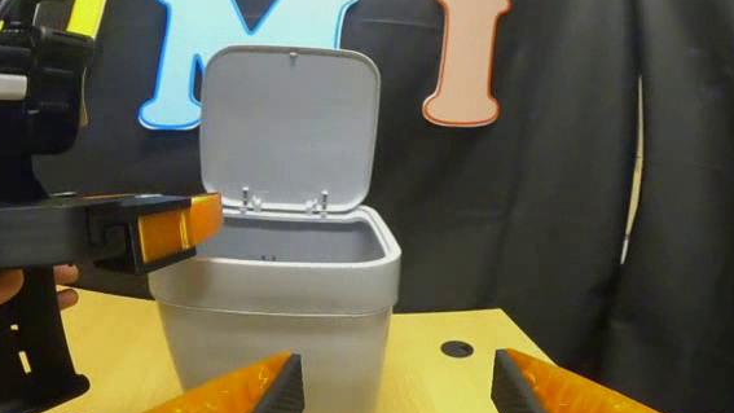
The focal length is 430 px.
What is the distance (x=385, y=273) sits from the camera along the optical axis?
11.50 inches

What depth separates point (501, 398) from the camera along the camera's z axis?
13.0cm

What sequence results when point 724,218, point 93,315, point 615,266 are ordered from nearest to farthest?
point 724,218, point 93,315, point 615,266

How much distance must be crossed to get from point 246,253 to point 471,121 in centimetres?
46.1

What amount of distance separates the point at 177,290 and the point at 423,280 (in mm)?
568

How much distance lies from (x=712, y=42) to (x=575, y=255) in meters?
0.538

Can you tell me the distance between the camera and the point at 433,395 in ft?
1.563

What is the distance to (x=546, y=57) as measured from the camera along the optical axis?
677mm

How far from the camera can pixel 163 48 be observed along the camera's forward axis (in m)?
0.558

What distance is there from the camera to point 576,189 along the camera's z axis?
2.357 feet

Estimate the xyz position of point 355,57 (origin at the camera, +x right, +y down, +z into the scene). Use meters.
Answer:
(-0.014, -0.175, 0.402)

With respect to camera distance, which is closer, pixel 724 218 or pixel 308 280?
pixel 308 280

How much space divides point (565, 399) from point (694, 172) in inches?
25.71

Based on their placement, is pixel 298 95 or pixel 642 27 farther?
pixel 642 27

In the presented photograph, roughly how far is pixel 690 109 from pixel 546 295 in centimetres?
50.6

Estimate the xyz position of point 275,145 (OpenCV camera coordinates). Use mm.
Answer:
(-100, -73, 431)

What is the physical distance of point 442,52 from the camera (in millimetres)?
636

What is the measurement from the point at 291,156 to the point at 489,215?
46.0 cm

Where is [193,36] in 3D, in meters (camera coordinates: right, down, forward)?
(-0.281, -0.298, 0.558)

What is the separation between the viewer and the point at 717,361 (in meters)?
0.453

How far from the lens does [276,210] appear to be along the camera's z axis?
1.494 feet

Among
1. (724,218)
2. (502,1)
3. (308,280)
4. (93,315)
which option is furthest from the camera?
(502,1)
